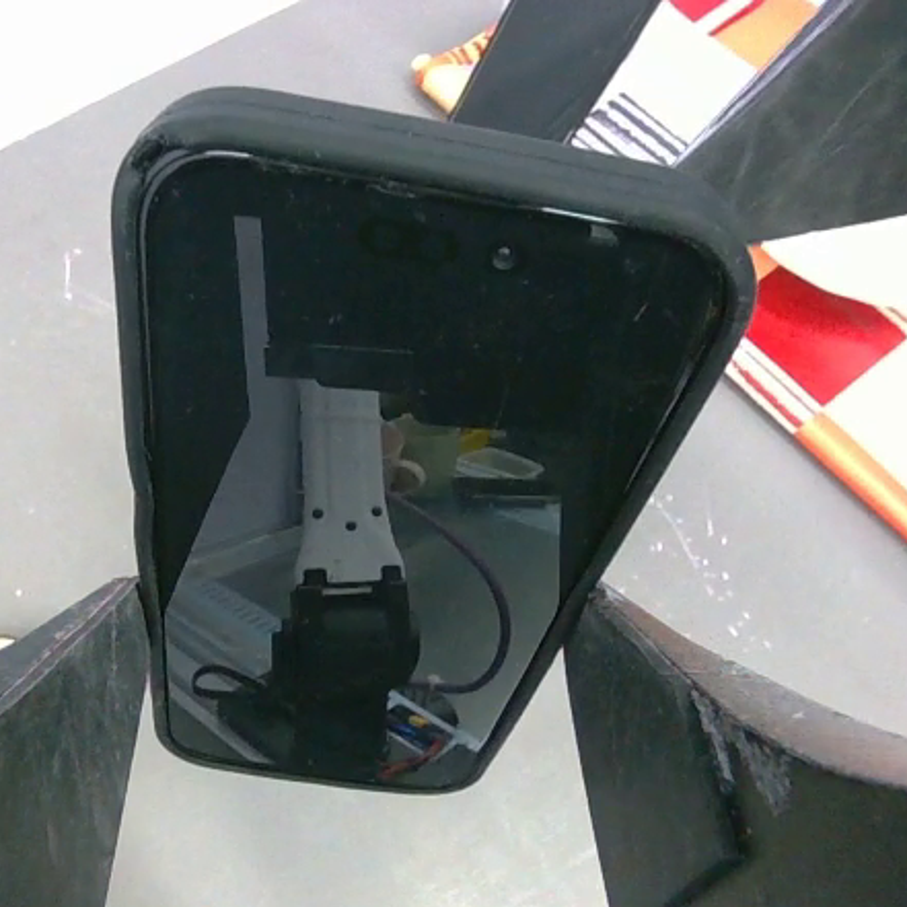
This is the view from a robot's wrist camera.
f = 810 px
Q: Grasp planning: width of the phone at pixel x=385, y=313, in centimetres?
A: 7.3
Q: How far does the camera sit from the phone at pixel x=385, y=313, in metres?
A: 0.096
